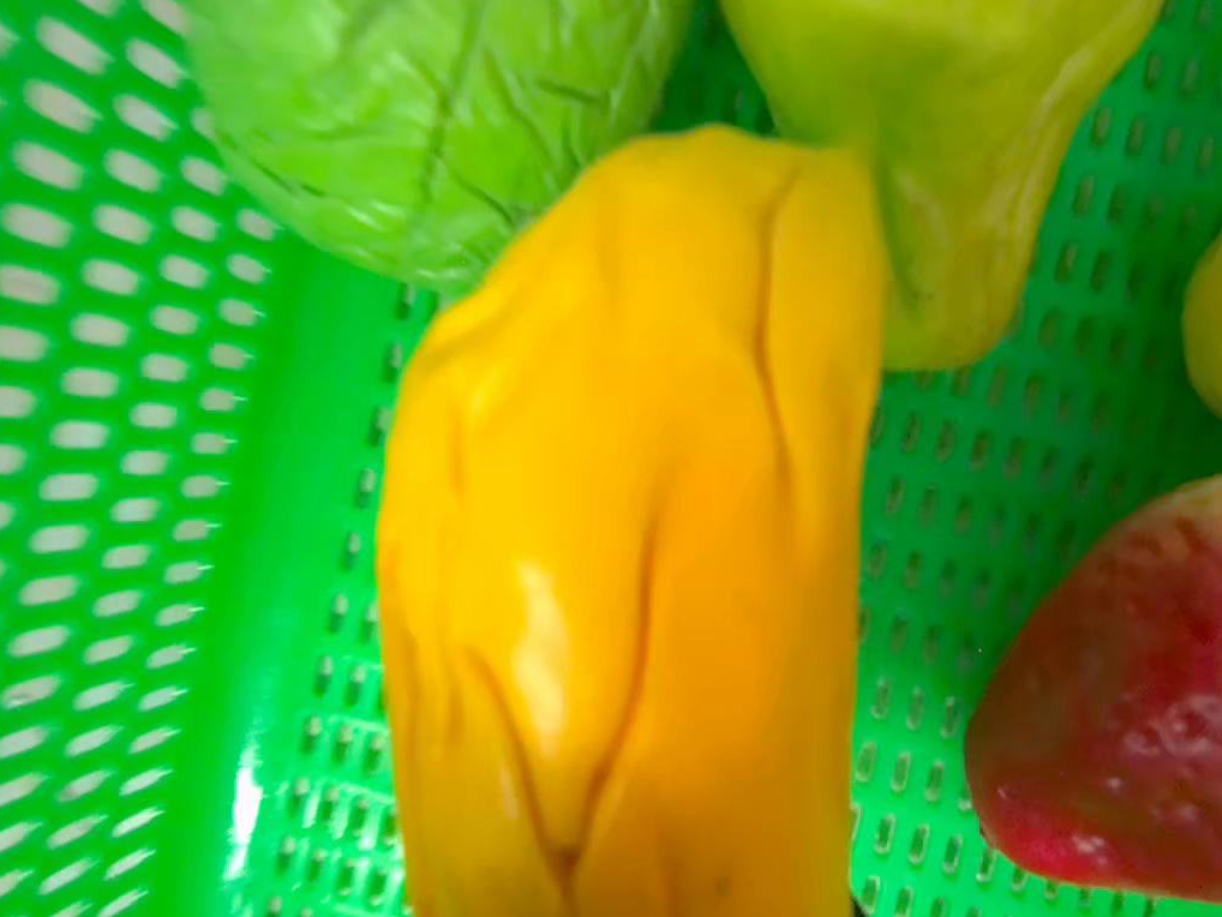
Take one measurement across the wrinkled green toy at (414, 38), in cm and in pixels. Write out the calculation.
Real size ≈ 6.0 cm
Opposite edges: (186, 38), (687, 38)
Apparent size = 687 - 186 = 501 px
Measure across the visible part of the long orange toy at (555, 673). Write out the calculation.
Real size ≈ 3.5 cm
Opposite edges: (384, 667), (854, 684)
Apparent size = √((854 - 384)² + (684 - 667)²) = 470 px
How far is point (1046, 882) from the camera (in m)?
0.154
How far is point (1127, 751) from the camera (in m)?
0.116
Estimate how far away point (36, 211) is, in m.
0.102
